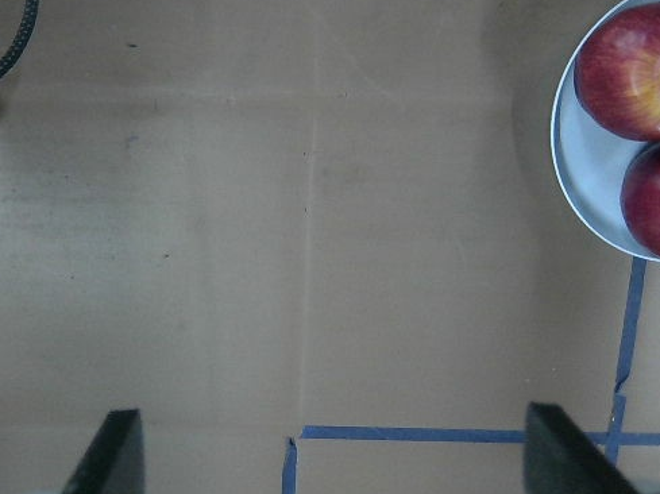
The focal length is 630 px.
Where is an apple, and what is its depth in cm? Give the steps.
Pixel: (645, 66)
Endpoints: (643, 6), (643, 139)
Apparent size = 139 - 6 = 133 px
Physical size ~ 7.6 cm
Depth = focal length * physical size / apparent size = 630 * 7.6 / 133 = 36.0 cm
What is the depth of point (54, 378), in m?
0.45
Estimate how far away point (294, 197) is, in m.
0.43
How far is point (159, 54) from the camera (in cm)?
40.9
